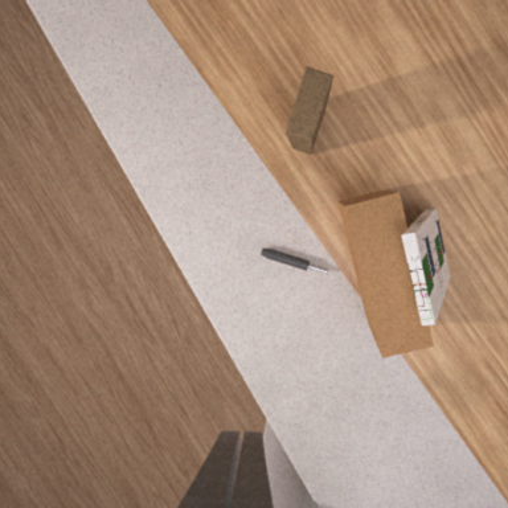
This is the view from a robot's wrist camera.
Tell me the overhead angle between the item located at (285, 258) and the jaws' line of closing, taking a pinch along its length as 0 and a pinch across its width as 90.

15 degrees

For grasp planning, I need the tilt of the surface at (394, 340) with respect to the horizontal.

0 degrees

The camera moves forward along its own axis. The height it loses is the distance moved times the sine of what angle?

78 degrees

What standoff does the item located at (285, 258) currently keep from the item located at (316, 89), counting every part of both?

8.4 centimeters

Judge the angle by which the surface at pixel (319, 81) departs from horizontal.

0 degrees

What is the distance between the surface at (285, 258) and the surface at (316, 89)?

15.5 centimeters

